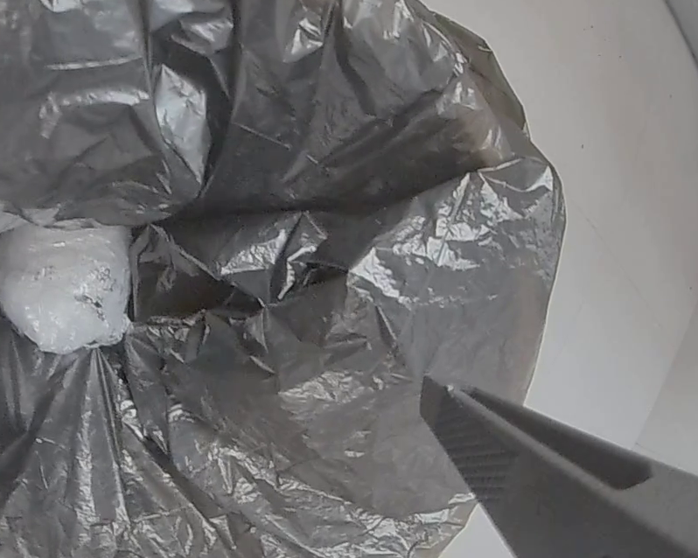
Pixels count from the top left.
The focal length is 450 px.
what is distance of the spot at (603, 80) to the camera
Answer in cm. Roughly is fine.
Approximately 57 cm
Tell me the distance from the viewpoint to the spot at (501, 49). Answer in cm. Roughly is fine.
Approximately 46 cm
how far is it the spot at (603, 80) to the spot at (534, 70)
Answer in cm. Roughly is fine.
Approximately 16 cm
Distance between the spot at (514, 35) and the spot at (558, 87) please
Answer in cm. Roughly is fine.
Approximately 10 cm
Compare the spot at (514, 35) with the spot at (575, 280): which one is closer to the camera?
The spot at (514, 35)
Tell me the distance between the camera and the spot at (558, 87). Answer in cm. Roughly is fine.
Approximately 52 cm
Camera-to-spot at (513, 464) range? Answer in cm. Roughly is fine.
Approximately 8 cm
